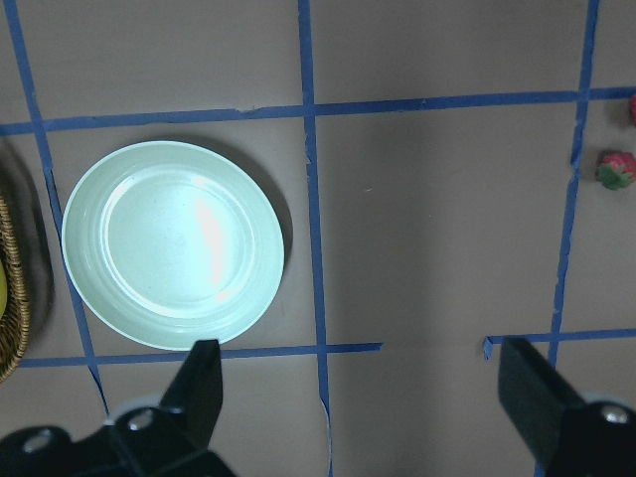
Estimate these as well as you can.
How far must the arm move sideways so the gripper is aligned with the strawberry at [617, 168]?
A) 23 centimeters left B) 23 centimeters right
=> B) 23 centimeters right
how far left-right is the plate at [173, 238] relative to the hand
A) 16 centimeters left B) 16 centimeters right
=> A) 16 centimeters left
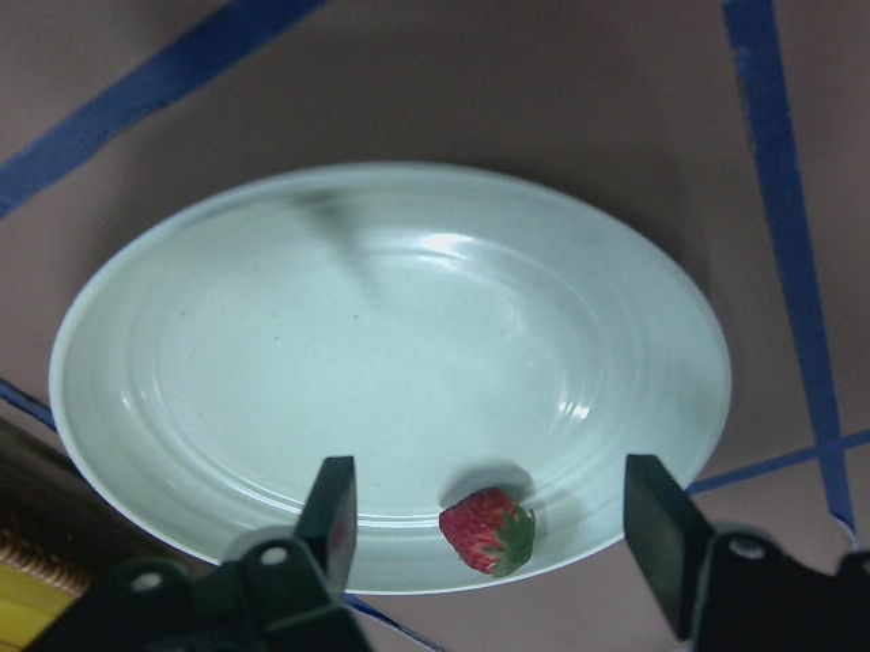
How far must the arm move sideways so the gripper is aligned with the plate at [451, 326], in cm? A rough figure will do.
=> 1 centimeter left
